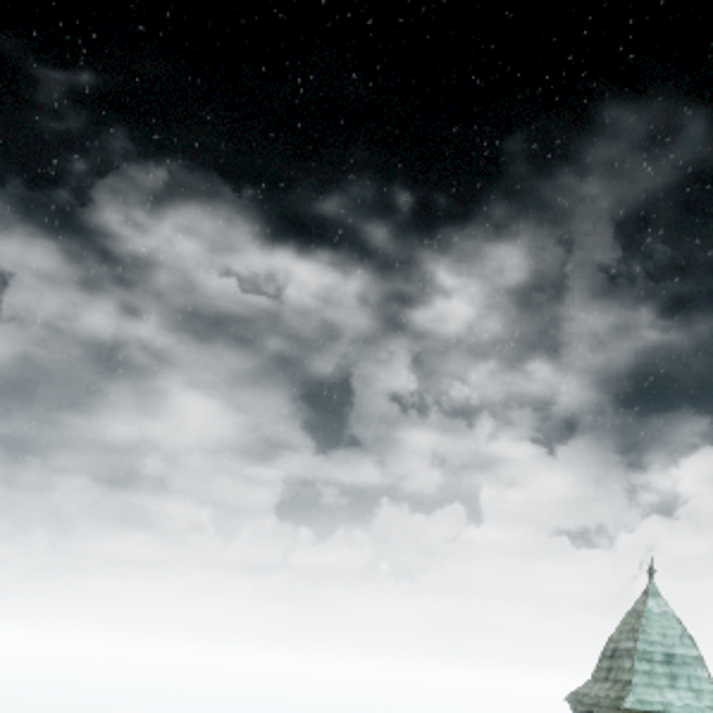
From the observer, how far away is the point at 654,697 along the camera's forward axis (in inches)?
1131

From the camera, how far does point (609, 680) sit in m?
31.3

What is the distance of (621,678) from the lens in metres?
30.4

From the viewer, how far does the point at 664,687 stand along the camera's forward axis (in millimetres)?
29252

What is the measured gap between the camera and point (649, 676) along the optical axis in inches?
1163
